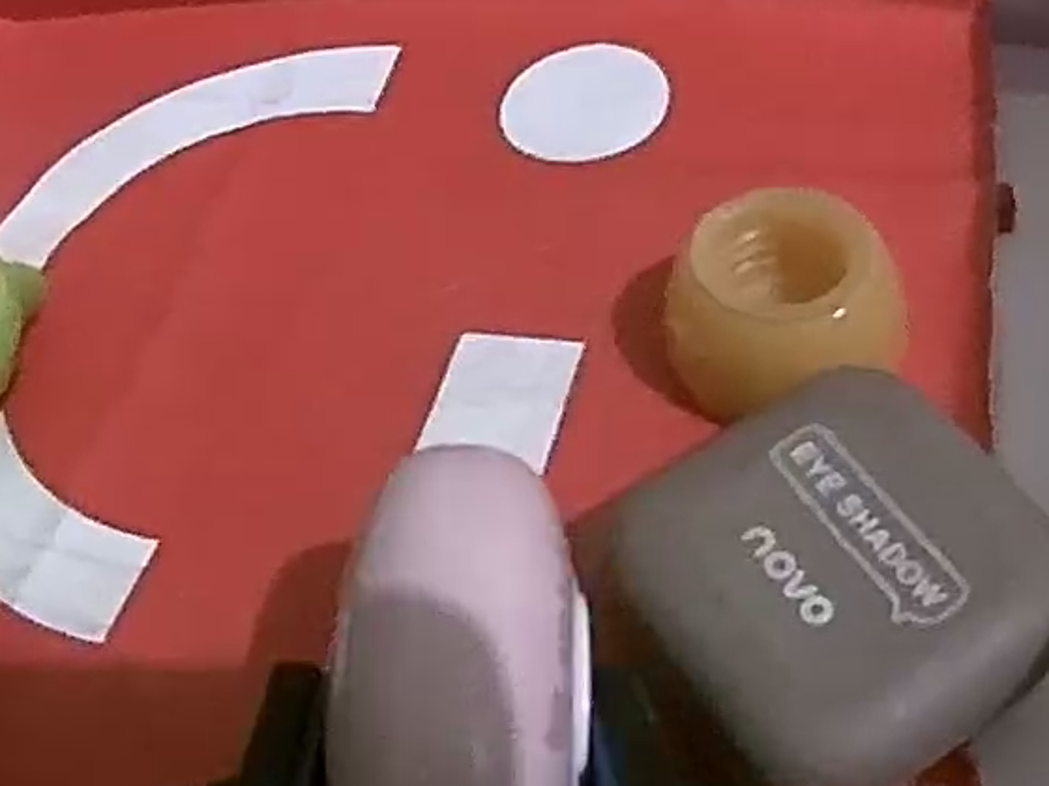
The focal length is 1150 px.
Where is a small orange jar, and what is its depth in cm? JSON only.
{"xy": [789, 309], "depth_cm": 15.0}
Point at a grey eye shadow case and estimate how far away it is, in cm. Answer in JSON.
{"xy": [842, 590], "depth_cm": 12.1}
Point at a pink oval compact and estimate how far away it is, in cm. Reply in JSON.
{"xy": [461, 702], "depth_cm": 9.6}
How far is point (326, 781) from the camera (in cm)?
10.4
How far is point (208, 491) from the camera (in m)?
0.18
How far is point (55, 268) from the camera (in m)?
0.22
